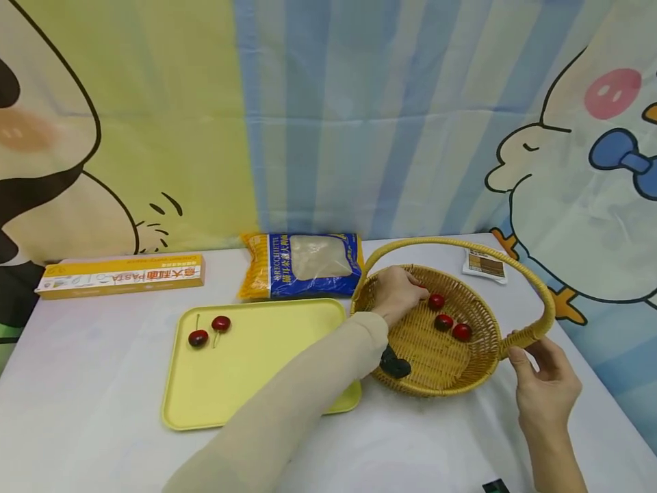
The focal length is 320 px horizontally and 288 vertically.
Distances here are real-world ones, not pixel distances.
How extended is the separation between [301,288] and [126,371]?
0.321 meters

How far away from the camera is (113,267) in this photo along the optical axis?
603 mm

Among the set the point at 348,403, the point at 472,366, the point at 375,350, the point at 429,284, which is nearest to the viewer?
the point at 375,350

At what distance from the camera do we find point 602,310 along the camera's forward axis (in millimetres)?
629

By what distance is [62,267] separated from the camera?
1.951 feet

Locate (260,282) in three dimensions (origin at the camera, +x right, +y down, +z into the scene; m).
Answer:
(-0.128, 0.076, 0.601)

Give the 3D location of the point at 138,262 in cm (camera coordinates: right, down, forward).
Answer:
(-36.9, 3.5, 61.4)

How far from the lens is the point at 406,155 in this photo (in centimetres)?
60.8

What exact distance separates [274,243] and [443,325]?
14.68 inches

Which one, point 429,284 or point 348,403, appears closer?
point 348,403

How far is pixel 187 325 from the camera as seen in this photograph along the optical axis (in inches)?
22.16

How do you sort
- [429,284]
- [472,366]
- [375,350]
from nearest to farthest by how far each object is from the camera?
[375,350], [472,366], [429,284]

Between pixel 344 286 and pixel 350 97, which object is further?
pixel 344 286

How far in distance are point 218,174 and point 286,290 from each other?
26.8 cm

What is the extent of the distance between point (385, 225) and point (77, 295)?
635 millimetres

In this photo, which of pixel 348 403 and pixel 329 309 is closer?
pixel 348 403

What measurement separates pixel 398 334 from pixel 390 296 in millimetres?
152

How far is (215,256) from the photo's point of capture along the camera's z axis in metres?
0.694

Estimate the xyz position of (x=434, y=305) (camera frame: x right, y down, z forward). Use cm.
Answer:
(20.7, 12.7, 63.0)

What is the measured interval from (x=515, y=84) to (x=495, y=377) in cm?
56.4

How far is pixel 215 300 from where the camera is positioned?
600mm

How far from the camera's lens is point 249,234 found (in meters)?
0.700

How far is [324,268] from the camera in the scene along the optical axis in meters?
0.642
